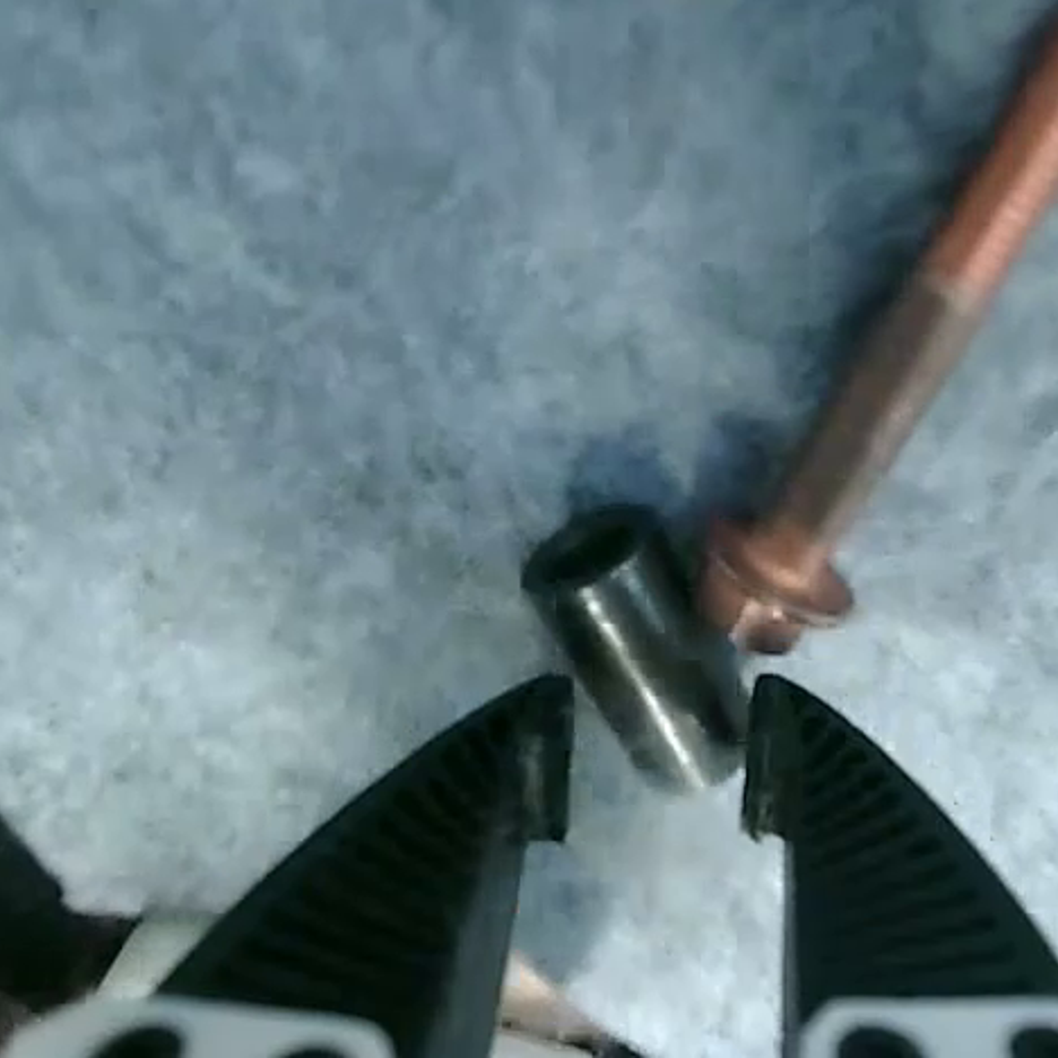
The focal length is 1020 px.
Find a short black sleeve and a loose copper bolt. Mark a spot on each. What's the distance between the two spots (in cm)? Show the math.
Short black sleeve: at (643, 640), depth ≈ 11.7 cm
Loose copper bolt: at (925, 349), depth ≈ 11.1 cm
Gap across the image ≈ 4.5 cm
Depth gap = 11.7 - 11.1 = 0.6 cm
Straight-line distance = √(gap across the image² + depth gap²) = √(4.5² + 0.6²) = 4.5 cm
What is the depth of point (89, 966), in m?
0.176
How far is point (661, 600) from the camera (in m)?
0.120
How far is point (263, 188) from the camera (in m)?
0.113
